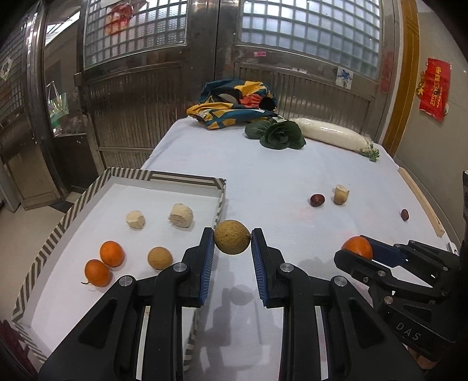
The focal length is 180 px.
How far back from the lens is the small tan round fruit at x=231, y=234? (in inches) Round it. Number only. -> 4
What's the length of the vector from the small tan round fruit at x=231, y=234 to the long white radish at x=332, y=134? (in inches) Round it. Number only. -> 21
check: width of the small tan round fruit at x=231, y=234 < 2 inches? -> Yes
